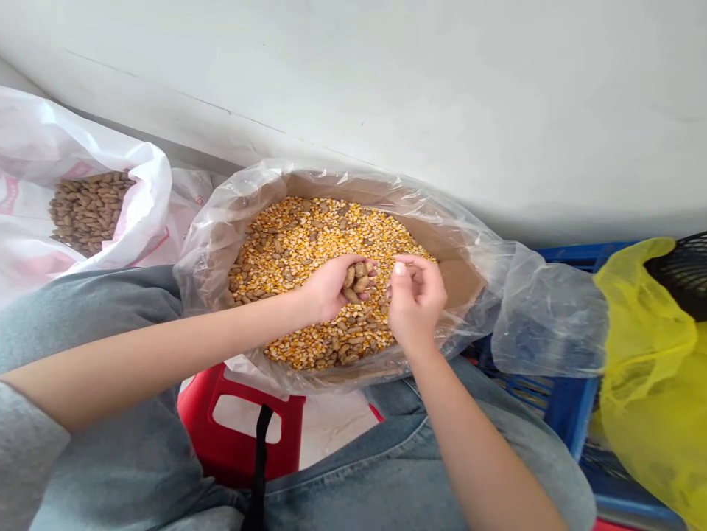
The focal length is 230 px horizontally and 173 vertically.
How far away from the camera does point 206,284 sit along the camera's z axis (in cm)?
30.6

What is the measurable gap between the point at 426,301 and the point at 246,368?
327 millimetres

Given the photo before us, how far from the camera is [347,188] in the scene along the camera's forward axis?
1.343 feet

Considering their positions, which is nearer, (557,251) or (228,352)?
(228,352)

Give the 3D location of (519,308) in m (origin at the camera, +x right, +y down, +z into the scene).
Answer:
(0.236, 0.084, 0.399)

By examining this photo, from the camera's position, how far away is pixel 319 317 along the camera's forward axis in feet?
0.70

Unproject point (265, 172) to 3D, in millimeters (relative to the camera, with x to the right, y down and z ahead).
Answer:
(-137, -193, 338)

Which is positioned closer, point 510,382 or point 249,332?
point 249,332

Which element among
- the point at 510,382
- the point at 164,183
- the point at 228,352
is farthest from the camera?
the point at 510,382

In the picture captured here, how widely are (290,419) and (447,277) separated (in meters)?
0.55

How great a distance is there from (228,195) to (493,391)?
54.6 cm

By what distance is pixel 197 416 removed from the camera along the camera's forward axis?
384 millimetres

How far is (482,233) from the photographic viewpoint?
448 mm

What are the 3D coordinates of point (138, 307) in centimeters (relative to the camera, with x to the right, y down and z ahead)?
(-19.9, 5.3, 18.1)

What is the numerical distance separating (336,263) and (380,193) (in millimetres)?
263

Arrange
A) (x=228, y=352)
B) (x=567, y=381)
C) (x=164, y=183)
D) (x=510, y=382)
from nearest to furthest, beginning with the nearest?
(x=228, y=352) → (x=164, y=183) → (x=567, y=381) → (x=510, y=382)

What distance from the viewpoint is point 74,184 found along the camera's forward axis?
0.40 meters

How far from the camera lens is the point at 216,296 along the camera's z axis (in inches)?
12.55

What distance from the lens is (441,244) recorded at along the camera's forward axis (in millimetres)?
514

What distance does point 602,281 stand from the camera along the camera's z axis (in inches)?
14.65

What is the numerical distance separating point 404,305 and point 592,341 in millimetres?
307

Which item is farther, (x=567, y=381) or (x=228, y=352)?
(x=567, y=381)

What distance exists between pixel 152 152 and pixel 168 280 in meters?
0.26
